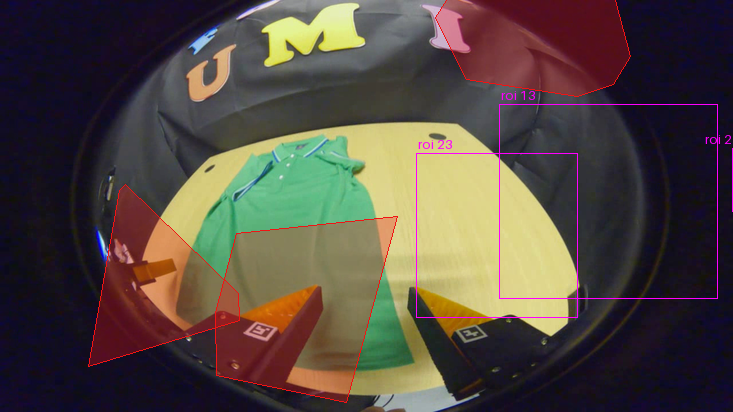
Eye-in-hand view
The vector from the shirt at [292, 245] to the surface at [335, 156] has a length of 260 millimeters.
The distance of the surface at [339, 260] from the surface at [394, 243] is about 81 millimeters.
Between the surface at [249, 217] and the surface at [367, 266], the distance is 253 millimeters.
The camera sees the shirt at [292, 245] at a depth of 260 millimeters.
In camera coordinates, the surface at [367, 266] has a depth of 232 millimeters.
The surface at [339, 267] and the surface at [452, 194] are 242 millimeters apart.
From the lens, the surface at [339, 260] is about 240 millimeters away.
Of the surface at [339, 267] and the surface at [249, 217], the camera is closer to the surface at [339, 267].
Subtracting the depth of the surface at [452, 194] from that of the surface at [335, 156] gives 99 millimeters.
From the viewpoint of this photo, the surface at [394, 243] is 254 millimeters away.
